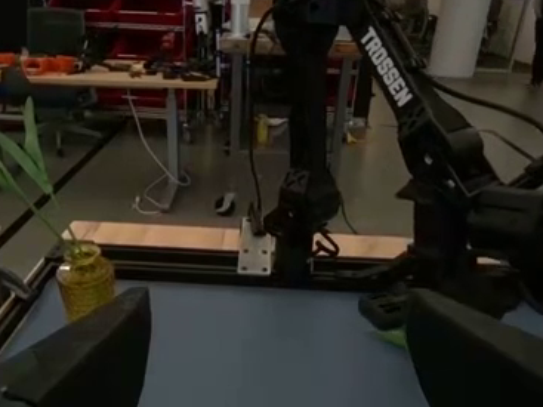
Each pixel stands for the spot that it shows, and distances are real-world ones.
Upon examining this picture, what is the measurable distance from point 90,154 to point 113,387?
12.641 feet

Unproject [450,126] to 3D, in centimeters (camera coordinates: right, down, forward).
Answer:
(18.0, -7.7, 49.9)

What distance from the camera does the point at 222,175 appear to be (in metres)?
3.393

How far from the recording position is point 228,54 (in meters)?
2.821

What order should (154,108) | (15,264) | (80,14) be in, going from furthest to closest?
(154,108) → (80,14) → (15,264)

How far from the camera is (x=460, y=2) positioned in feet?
17.649

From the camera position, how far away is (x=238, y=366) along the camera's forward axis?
55.8 cm

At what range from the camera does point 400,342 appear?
2.008 feet

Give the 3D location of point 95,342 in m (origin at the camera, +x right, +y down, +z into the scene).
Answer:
(-0.028, 0.022, 0.073)

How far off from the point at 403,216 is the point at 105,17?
2.565 meters

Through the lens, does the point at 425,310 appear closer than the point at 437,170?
Yes

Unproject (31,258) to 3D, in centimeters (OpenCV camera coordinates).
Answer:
(-120.2, 27.4, 231.4)

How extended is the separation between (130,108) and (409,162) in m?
3.657

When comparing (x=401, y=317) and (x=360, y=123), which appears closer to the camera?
(x=401, y=317)

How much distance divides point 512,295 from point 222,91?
286.5cm

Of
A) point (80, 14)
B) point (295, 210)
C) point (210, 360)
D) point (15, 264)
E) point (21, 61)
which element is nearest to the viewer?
point (210, 360)

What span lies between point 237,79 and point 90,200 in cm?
115.8

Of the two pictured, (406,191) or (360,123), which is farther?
(360,123)

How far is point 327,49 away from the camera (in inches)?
24.21

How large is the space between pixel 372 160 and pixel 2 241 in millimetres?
2629

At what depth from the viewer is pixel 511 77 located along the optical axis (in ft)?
19.259

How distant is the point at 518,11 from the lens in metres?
5.706

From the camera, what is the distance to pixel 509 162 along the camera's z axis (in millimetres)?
3806
